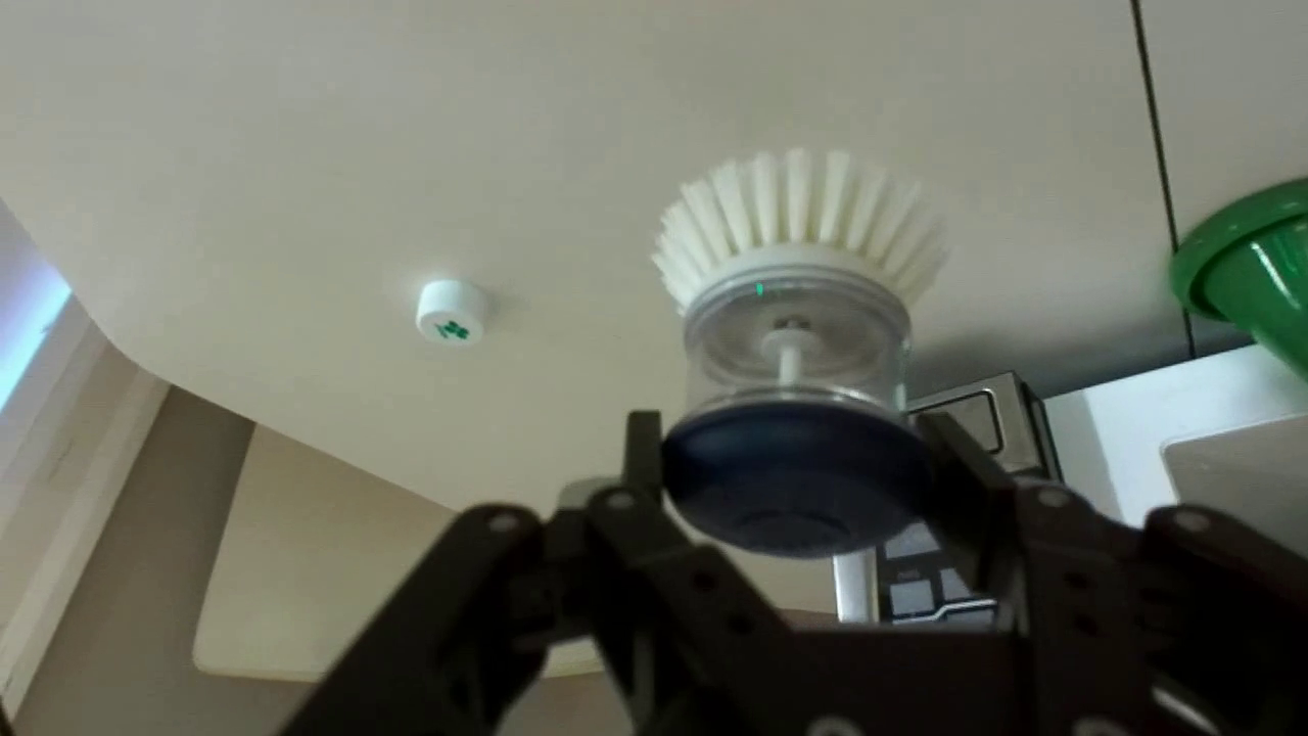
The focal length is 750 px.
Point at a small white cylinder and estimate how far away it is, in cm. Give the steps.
Pixel: (450, 304)
Opposite edges: (417, 302), (487, 321)
Size in the image = √((487 − 417)² + (321 − 302)²) = 73 px
Real size ≈ 3.1 cm
Distance from the camera = focal length × real size / size in the image = 750 × 3.1 / 73 = 31.8 cm
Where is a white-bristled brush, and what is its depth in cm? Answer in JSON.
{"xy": [796, 327], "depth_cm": 16.2}
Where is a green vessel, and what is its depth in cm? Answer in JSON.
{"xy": [1262, 276], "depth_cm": 25.9}
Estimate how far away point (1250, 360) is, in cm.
28.7
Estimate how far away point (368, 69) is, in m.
0.233
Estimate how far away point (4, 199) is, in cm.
28.8
